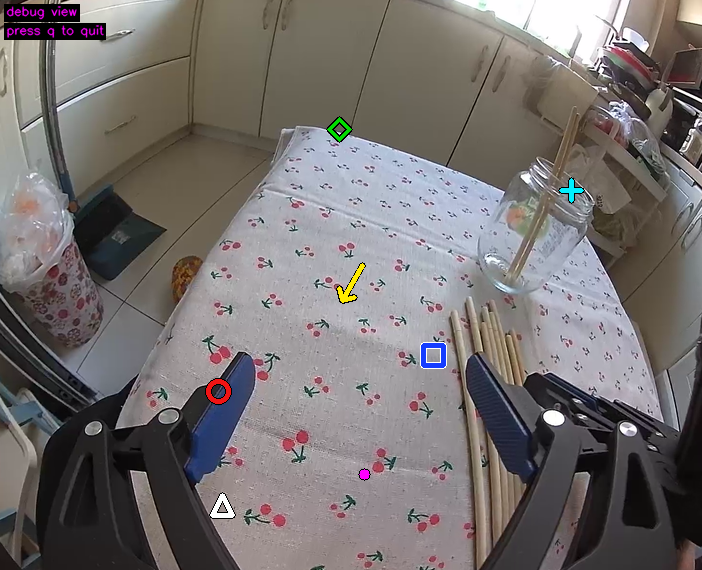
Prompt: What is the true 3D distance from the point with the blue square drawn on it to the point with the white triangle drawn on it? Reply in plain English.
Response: Around 16.1 cm.

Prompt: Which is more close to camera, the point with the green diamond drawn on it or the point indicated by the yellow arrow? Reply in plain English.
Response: The point indicated by the yellow arrow is nearer.

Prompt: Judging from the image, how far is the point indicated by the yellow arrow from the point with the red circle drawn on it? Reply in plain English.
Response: Close to 12.9 cm.

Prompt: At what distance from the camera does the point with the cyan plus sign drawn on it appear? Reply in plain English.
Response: That's 18.2 cm.

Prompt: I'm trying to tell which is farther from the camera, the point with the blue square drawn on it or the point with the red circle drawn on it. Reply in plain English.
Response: Farther: the point with the blue square drawn on it

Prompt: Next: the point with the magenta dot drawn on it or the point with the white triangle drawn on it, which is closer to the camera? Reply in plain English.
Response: Pretty sure it's the point with the white triangle drawn on it.

